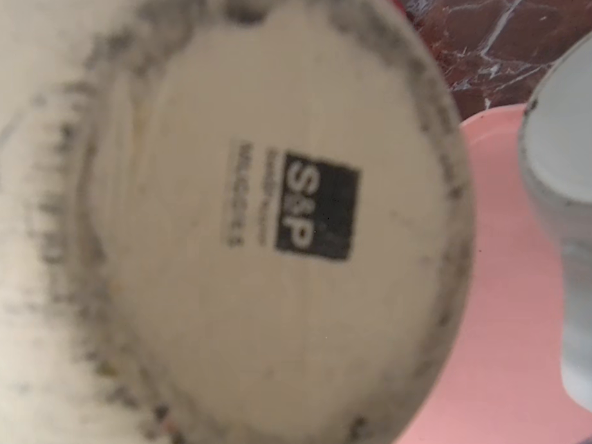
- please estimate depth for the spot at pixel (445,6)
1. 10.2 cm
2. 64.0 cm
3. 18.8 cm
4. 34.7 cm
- 4. 34.7 cm
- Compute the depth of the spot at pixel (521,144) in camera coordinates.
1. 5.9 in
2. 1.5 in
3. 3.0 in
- 1. 5.9 in
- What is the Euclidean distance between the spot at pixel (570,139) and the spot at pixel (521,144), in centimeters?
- 1.3 cm.
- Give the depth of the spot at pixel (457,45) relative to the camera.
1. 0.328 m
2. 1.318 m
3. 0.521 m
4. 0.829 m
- 1. 0.328 m
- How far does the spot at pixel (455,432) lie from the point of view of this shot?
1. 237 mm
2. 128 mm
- 1. 237 mm
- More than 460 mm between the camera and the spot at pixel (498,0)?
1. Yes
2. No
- 2. No
